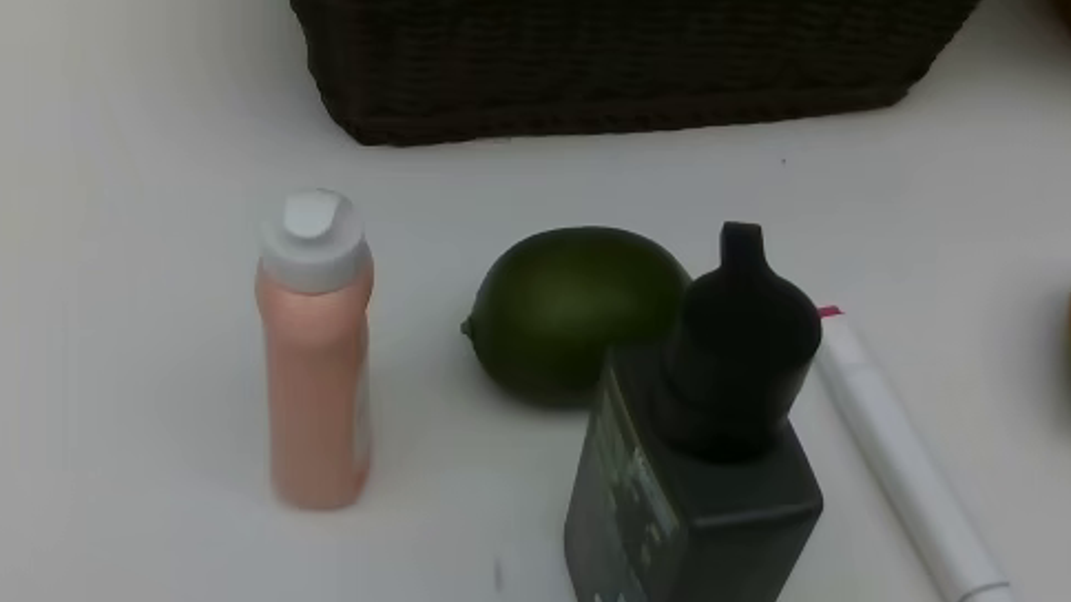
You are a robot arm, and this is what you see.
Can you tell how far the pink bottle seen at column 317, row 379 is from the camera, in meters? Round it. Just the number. 0.38
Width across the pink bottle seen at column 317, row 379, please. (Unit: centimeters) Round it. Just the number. 3
